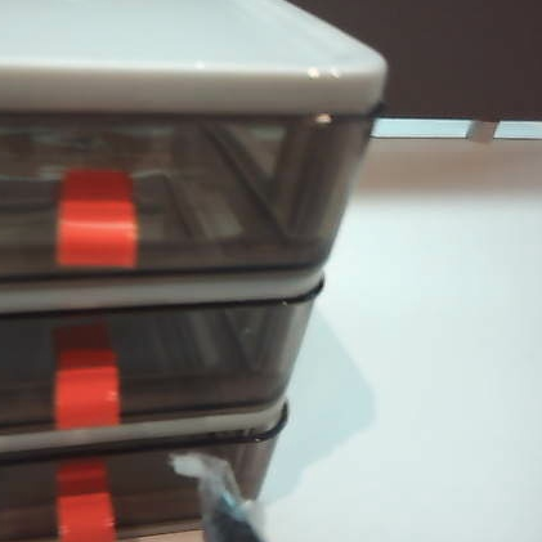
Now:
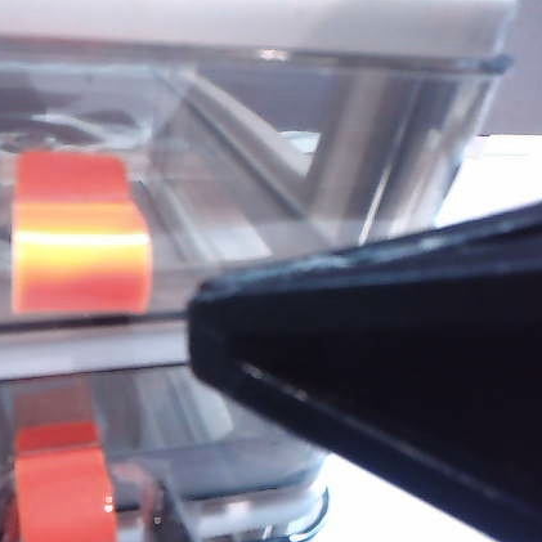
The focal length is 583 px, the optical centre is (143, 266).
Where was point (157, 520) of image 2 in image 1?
on the gripper
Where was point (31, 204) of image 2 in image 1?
[69, 196]
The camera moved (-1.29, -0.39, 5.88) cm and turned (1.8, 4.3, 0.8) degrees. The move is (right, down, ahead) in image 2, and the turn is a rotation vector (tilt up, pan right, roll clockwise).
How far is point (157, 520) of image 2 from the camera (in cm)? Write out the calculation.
In image 1: it moves with the camera, so can't triangulate
Estimated depth ≈ 8.5 cm
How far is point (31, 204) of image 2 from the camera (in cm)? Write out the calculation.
In image 1: (69, 196)
Lens distortion: small
Corrected for the turn = (69, 196) rotated by (-1.8, -4.3, -0.8) degrees = (23, 215)
Shift in y = 215 - 204 = 11 px
Pixels from centre = 215 - 266 = -51 px
Depth = (focal length * move down - pixels from centre * move ahead) / shift = (583 * (-0.39) - (-51) * 5.88) / 11 = (-227.37 - (-299.88)) / 11 = 72.51 / 11 = 6.6 cm
